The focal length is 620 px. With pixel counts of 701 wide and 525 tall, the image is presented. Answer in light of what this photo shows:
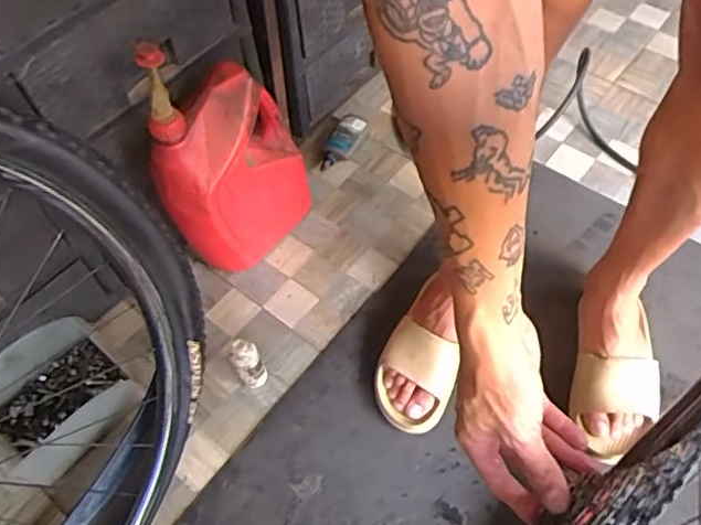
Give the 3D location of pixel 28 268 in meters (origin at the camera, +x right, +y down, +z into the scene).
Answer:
(-0.441, 0.008, 0.839)

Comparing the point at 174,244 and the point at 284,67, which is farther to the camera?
the point at 284,67

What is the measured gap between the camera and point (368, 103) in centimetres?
128.0

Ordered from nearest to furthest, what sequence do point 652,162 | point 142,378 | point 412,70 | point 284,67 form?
1. point 412,70
2. point 652,162
3. point 142,378
4. point 284,67

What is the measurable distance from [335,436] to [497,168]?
0.610 metres

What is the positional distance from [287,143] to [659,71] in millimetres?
832

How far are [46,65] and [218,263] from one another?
40.1cm

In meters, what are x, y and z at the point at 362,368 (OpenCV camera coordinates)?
(0.018, 0.159, 0.922)

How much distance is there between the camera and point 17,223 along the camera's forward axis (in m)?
0.803

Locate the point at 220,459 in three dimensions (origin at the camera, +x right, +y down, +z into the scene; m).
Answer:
(-0.183, 0.276, 0.862)

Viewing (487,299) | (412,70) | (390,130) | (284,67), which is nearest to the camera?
(412,70)

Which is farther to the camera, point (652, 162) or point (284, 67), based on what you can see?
point (284, 67)

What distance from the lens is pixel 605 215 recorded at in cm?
107.5

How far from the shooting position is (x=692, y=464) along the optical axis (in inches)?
15.33

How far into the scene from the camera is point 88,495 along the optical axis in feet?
2.624

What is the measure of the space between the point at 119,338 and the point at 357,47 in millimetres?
698

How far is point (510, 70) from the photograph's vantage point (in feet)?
1.039

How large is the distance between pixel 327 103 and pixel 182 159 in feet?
1.592

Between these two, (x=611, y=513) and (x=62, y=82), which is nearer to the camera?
(x=611, y=513)

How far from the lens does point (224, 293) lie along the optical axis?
3.342 feet

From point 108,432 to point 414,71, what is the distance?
0.761 m

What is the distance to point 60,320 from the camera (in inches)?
35.39

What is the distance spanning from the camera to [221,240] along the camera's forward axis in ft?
3.080
